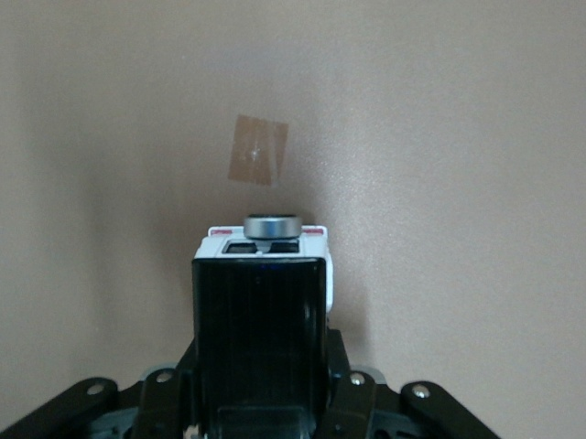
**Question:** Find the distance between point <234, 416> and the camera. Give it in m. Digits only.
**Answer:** 0.118

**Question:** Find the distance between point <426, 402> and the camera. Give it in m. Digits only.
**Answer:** 0.102

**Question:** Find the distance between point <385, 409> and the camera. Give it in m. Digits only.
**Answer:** 0.107

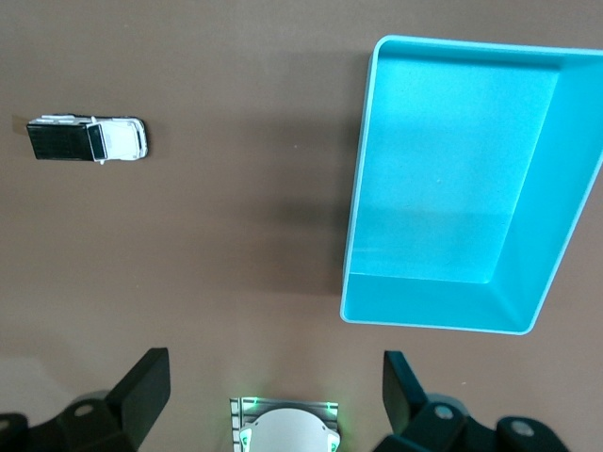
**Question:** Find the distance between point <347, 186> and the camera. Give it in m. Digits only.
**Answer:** 0.485

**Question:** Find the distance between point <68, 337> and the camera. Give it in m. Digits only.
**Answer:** 0.613

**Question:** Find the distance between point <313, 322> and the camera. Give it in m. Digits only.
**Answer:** 0.579

